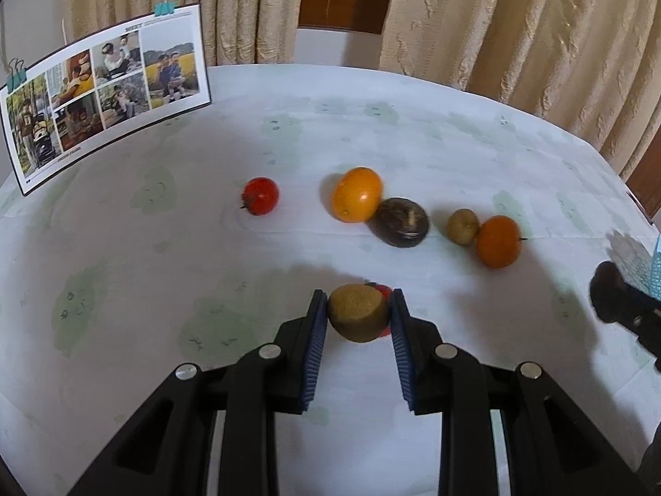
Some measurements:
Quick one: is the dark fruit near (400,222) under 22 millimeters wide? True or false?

False.

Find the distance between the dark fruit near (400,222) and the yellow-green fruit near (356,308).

94 millimeters.

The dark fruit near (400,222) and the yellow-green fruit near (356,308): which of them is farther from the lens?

The dark fruit.

